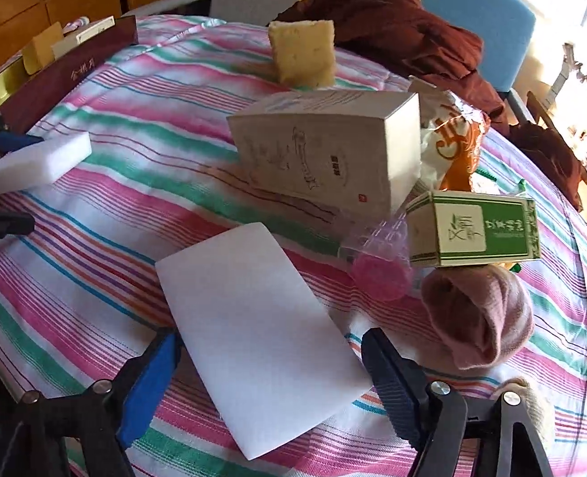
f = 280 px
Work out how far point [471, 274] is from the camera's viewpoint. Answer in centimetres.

10.3 centimetres.

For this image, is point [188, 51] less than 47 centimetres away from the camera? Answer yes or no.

Yes.

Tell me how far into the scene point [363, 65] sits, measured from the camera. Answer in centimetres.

32.0 centimetres.

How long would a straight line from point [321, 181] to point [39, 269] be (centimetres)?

17.8 centimetres.

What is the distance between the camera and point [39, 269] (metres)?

0.116 metres.

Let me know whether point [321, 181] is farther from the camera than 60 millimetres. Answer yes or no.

Yes.

